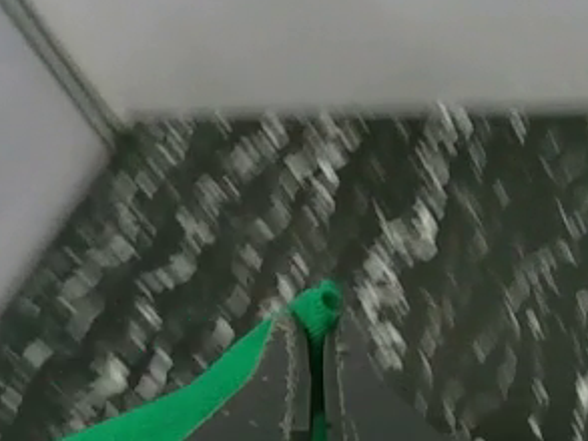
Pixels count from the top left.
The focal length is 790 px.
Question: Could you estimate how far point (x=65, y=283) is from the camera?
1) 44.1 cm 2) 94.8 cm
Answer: 2

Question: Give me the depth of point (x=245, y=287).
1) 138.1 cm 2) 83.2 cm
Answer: 2

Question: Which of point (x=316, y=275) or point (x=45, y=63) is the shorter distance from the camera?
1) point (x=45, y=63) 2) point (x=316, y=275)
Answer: 2

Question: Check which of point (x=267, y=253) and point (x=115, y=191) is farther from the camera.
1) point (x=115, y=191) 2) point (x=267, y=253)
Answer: 1

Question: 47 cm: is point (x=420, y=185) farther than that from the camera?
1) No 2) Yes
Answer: 2

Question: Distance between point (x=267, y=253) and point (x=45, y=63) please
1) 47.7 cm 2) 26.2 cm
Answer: 1

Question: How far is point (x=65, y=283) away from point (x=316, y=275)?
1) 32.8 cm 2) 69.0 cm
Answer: 1

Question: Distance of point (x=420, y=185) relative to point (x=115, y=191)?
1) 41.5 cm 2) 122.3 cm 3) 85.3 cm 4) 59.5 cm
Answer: 1

